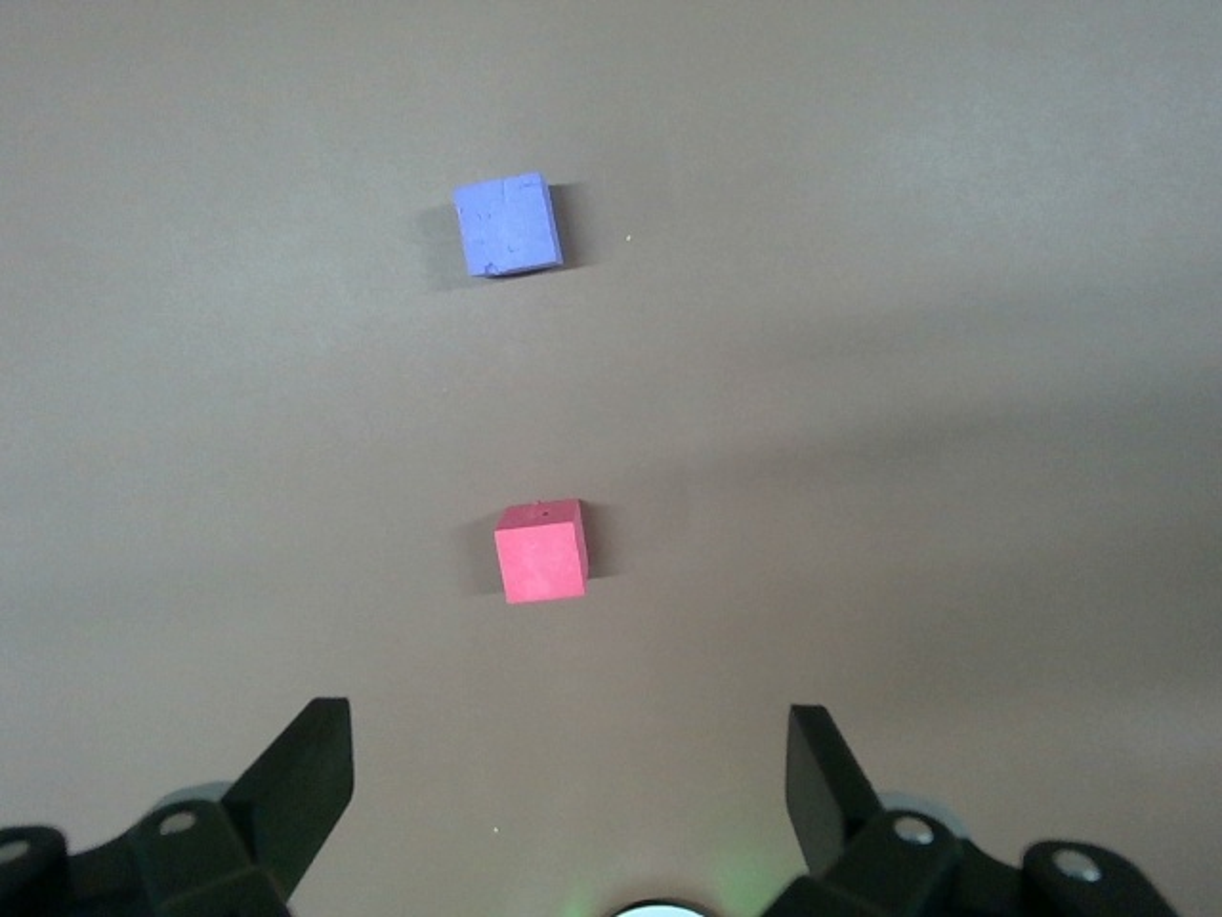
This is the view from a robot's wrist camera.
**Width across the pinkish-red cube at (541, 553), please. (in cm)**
6.7 cm.

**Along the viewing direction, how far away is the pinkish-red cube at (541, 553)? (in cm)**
55.3 cm.

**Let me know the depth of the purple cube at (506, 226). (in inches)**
19.6 in.

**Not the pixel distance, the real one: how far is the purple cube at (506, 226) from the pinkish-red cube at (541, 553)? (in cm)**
23.4 cm.

